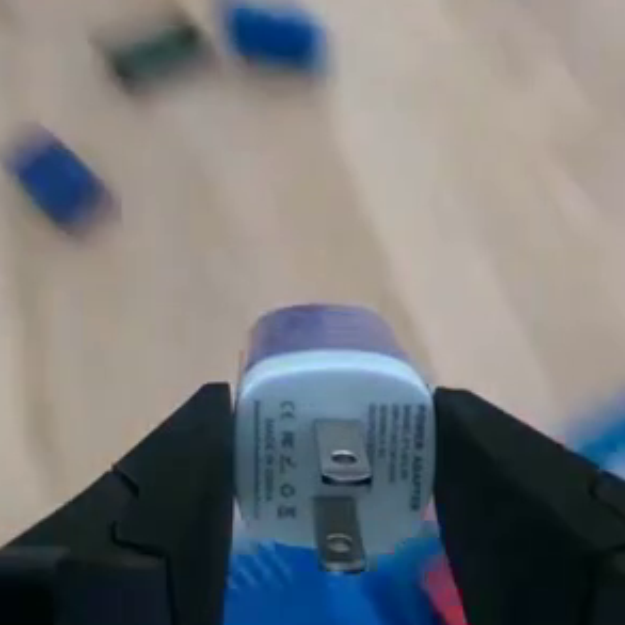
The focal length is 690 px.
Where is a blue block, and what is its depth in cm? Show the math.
Position in the image: (60, 184)
Edge pixels: (34, 202), (80, 161)
Span in pixels = √((80 − 34)² + (202 − 161)²) = 62 px
Actual span ≈ 3.5 cm
Distance from the camera = focal length × actual span / span in pixels = 690 × 3.5 / 62 = 39.0 cm
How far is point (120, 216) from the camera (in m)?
0.393
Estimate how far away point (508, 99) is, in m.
0.392
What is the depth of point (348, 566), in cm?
9.2
